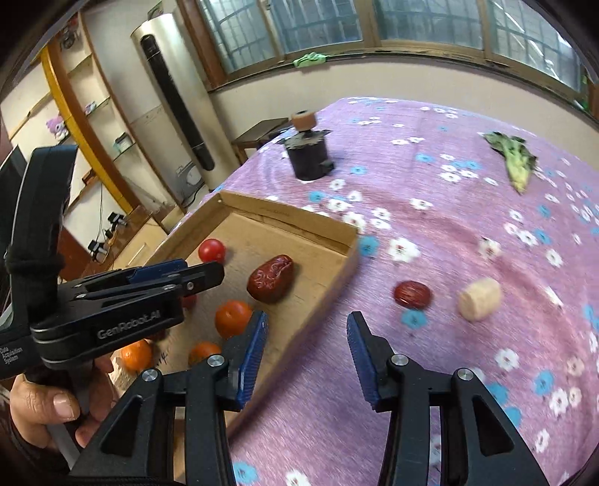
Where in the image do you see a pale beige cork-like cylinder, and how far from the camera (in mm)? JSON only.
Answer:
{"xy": [480, 299], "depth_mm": 130}

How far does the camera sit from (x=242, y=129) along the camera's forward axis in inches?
66.41

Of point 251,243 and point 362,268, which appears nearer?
point 362,268

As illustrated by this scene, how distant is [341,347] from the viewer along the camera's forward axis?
16.3 centimetres

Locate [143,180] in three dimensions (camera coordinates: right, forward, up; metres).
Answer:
(-1.383, 1.533, 0.663)

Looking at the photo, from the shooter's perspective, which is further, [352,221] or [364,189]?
[364,189]

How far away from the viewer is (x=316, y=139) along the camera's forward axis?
0.898 ft

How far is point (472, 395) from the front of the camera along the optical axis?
5.1 cm

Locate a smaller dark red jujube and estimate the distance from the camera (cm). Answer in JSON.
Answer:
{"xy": [413, 294], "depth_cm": 15.8}

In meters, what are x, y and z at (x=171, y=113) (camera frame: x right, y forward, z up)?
(-1.017, 1.273, 1.096)

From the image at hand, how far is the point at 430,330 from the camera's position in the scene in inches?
5.95

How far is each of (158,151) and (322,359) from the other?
2095mm

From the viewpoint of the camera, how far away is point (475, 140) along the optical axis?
0.954 ft

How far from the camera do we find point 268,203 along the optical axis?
9.23 inches

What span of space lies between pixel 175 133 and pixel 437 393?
221.1 centimetres

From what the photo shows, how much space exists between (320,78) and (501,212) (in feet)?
4.321

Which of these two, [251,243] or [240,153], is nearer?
[251,243]

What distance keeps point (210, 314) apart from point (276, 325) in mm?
71

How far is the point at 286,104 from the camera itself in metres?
1.307
